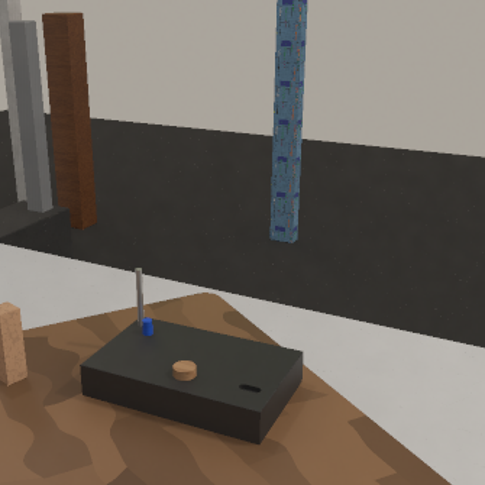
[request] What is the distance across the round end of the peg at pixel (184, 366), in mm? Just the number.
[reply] 18
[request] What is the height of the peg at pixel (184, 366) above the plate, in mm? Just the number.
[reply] 7
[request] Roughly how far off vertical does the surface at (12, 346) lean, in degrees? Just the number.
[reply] 0
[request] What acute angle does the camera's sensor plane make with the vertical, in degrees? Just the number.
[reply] 20
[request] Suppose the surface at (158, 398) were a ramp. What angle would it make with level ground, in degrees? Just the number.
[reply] 90
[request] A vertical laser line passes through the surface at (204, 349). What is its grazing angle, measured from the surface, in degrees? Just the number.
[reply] 90
